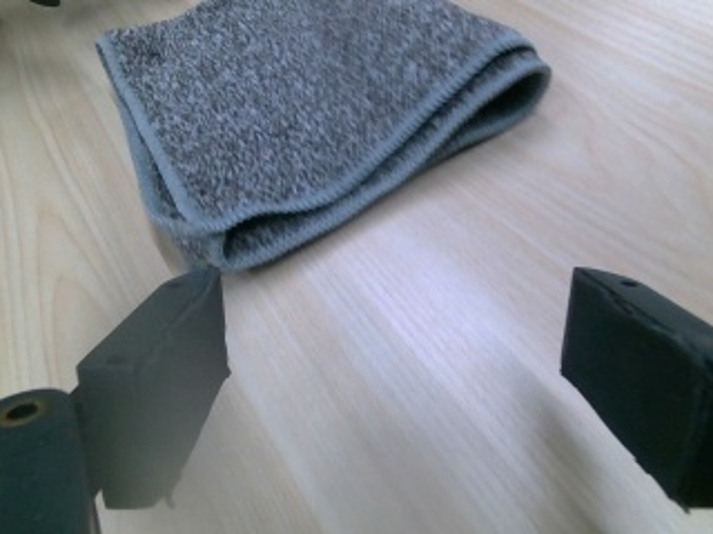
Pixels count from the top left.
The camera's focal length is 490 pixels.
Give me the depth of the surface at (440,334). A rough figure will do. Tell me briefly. About 5 inches from the camera.
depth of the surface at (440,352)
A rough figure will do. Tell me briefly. Roughly 5 inches from the viewpoint.
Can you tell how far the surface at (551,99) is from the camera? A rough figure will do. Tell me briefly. The depth is 7 inches.
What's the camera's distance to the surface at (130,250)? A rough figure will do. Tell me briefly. Depth: 7 inches.
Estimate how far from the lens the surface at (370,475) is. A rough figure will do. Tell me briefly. I'd estimate 5 inches.
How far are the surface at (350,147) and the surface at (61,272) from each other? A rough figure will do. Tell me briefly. Around 4 inches.
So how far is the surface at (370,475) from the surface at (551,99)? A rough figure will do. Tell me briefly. 6 inches
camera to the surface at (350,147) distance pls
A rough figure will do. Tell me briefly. 6 inches, roughly.
